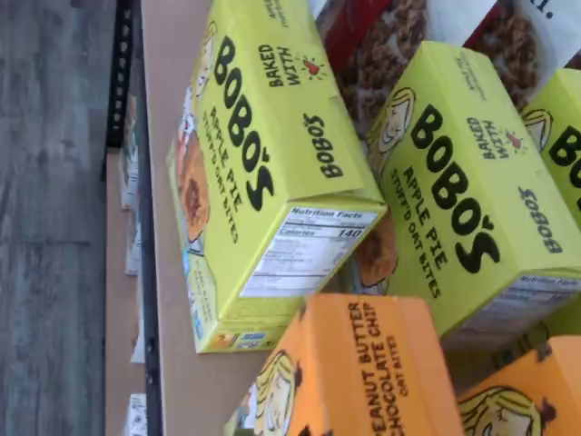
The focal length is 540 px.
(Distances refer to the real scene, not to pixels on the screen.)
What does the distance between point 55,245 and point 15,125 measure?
13.61 inches

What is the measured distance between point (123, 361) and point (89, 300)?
0.187m

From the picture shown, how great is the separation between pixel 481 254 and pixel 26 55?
1464mm

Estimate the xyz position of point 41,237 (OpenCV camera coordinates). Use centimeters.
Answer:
(-52.2, 1.9, 112.0)

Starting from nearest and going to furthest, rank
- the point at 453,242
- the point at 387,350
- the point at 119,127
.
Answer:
the point at 387,350
the point at 453,242
the point at 119,127

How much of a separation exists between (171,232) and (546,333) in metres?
0.238

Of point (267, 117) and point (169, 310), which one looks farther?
point (169, 310)

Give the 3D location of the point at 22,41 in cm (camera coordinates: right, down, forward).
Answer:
(-72.1, -48.7, 143.7)

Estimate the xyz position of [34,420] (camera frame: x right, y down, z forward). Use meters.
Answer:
(-0.442, 0.321, 0.921)

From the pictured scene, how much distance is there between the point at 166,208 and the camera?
0.377m

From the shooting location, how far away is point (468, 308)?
26.1 cm

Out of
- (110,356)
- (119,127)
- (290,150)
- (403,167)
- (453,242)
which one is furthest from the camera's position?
(119,127)

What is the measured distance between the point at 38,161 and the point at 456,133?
45.56 inches

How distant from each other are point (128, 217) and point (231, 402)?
0.868 metres

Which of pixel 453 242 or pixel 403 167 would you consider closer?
pixel 453 242

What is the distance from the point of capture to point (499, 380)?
24.0cm

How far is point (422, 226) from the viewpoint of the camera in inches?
11.73

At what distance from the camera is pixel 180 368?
31.4 centimetres

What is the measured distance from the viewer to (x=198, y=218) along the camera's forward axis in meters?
0.313

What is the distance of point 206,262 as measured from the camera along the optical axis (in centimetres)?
30.0

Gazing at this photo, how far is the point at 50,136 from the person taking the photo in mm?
1277

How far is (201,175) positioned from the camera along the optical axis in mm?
308

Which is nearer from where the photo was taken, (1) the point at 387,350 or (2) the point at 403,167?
(1) the point at 387,350
